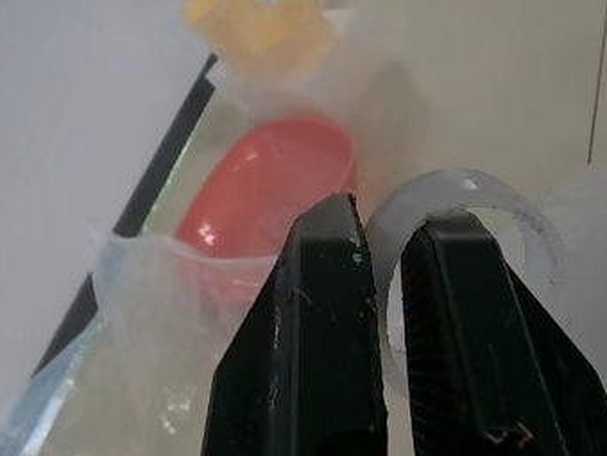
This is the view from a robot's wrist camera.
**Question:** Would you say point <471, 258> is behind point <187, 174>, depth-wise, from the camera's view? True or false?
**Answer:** false

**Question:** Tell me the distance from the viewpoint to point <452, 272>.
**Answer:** 7.5 cm

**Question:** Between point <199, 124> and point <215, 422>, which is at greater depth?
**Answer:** point <199, 124>

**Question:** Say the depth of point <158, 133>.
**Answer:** 78.0 cm

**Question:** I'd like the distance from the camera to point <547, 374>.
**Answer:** 6.6 cm

